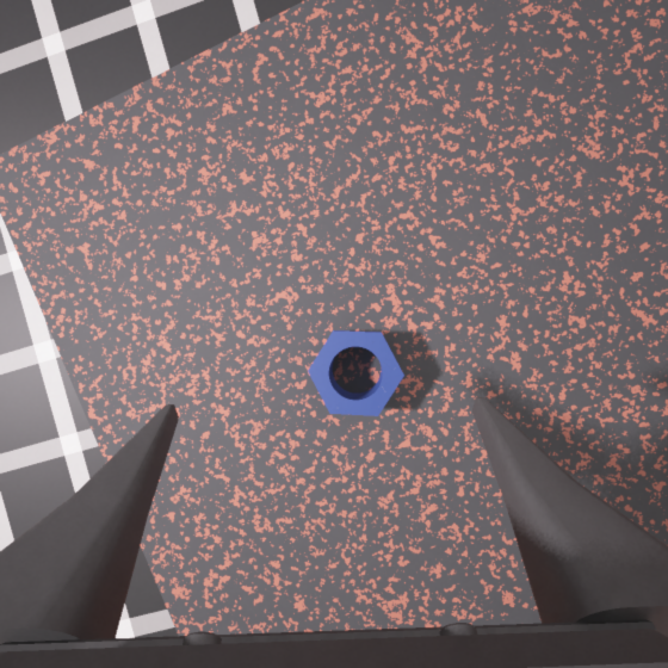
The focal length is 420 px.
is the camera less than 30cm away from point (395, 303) yes
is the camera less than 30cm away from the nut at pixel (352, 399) yes
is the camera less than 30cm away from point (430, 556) yes
